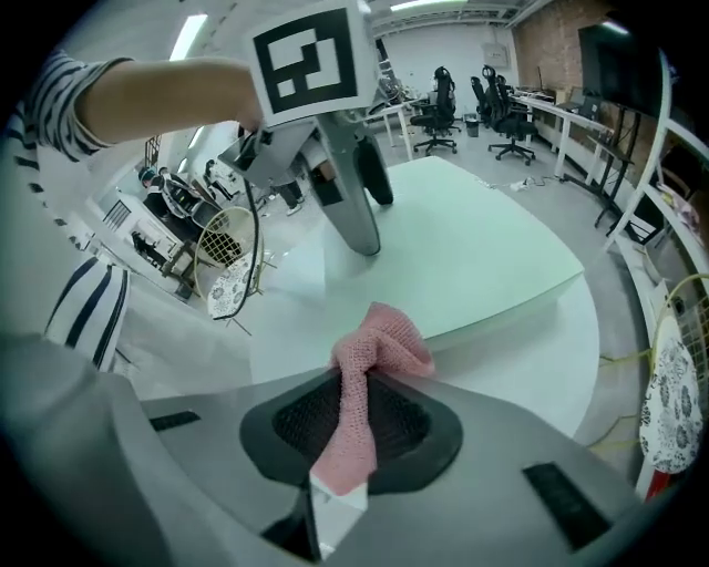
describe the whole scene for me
A gripper in the foreground holds a pink textured cloth in front of a pale green and white table. A person in a striped top holds a second gripper with a black-and-white square marker on it. Behind them is a room with black office chairs, desks, a wall-side screen and a few people on the left.
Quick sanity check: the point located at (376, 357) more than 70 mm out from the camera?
yep
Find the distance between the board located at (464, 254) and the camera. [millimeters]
129 mm
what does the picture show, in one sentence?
A wide-angle view from a gripper holding a pink cloth near a pale table, with a second marker-tagged gripper held by someone in stripes.
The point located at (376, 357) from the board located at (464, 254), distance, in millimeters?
112 mm
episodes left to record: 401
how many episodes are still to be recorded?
401 episodes
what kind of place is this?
It's an open office or lab space with desks, rolling chairs and a brick wall at the back.
